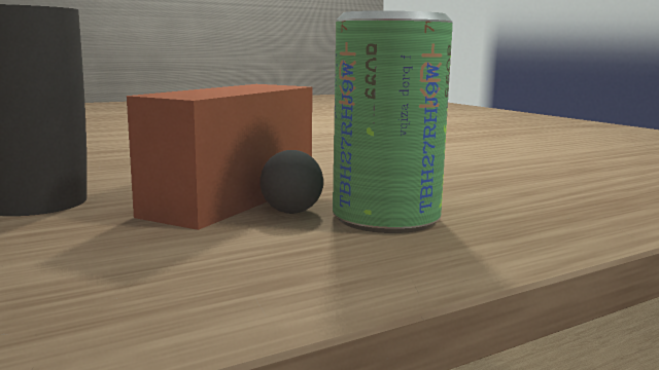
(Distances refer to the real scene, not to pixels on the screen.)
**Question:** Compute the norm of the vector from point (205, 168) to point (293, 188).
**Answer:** 5.3 centimeters

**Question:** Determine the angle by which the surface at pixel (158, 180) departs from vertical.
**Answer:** 0°

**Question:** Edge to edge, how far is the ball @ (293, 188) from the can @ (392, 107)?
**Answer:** 0.7 centimeters

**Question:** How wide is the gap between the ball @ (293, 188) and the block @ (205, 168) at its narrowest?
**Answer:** 0.7 centimeters

